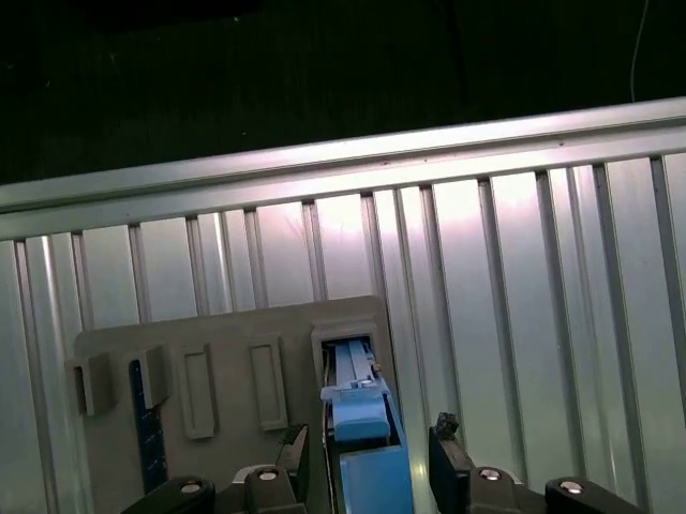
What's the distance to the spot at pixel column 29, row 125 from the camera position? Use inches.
40.8
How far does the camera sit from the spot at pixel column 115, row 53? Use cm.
103.7
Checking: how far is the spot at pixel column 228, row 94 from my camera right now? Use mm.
1034
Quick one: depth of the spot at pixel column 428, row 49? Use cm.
103.7
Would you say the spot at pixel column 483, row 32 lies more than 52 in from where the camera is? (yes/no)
no
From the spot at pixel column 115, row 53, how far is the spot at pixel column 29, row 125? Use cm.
27.8
